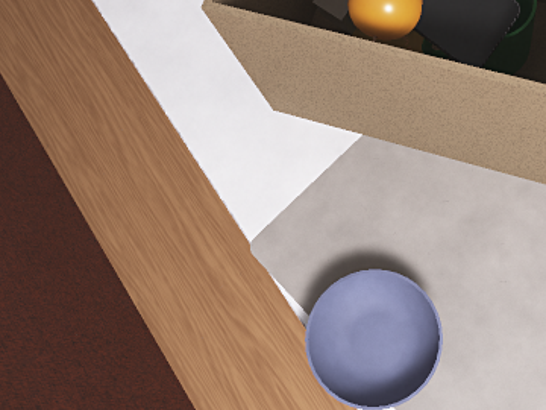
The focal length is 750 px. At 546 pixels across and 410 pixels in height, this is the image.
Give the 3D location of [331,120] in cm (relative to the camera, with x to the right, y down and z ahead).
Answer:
(6.2, -8.7, 77.4)

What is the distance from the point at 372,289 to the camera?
2.373 feet

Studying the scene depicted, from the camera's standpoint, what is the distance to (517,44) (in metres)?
0.69

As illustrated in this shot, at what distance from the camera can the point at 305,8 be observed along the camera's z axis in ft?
2.62

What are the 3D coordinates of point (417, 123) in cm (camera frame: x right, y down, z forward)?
(13.5, -7.6, 68.4)

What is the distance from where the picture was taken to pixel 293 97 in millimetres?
747

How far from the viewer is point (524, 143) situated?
631mm

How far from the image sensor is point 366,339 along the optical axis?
72.3 centimetres

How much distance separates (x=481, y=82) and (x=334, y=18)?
256mm

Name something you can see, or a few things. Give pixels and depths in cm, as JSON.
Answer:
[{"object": "bowl", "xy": [373, 339], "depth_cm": 72.1}, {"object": "cube", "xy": [335, 2], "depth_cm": 74.8}]

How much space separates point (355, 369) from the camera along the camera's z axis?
28.29 inches

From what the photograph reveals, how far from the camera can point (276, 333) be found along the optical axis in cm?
138.4
